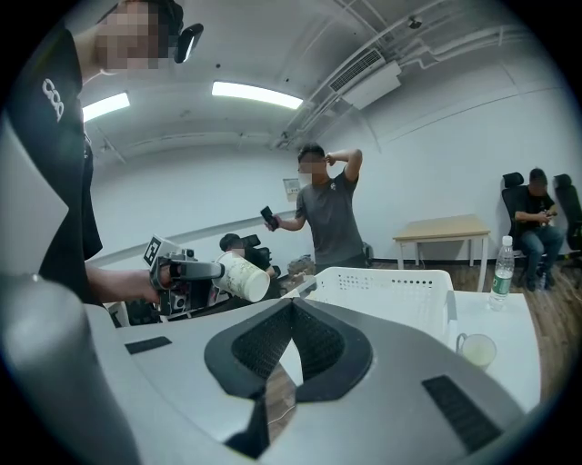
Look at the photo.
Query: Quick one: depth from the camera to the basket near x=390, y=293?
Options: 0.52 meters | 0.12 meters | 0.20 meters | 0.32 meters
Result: 0.32 meters
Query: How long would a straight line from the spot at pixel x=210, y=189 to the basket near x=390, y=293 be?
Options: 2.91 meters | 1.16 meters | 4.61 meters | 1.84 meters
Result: 2.91 meters
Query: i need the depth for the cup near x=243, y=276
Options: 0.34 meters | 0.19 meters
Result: 0.19 meters
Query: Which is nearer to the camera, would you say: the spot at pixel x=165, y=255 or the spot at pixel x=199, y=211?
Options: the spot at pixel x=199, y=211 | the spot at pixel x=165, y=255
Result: the spot at pixel x=165, y=255
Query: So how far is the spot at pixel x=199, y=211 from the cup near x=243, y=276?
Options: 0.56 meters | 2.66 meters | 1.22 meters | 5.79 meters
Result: 2.66 meters
